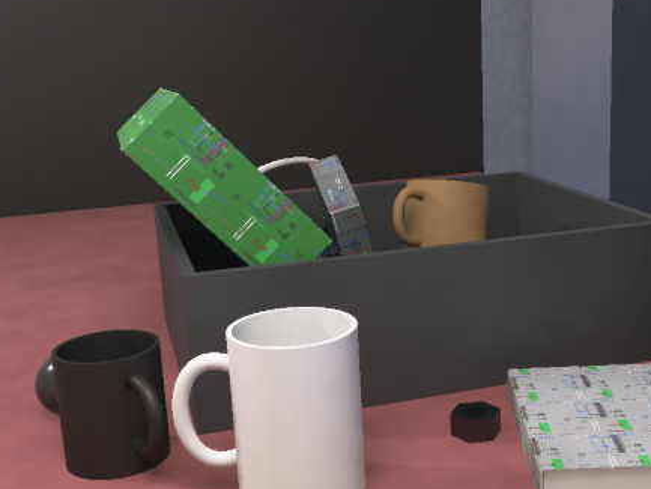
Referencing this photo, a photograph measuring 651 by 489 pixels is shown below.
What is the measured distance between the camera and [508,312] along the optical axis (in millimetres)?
747

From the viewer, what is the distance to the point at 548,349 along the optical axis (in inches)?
30.04

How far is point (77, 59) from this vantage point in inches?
61.49

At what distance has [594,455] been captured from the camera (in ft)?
1.908

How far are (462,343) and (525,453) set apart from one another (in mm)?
127

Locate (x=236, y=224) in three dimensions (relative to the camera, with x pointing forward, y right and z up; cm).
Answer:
(72.4, -6.6, 1.5)

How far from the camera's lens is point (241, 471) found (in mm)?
591

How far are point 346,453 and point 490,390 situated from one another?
8.28 inches

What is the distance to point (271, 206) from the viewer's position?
72.8cm

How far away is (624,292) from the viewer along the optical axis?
2.523 ft

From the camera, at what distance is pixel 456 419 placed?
0.667 metres

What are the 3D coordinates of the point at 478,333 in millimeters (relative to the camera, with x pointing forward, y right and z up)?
(745, 122, -71)
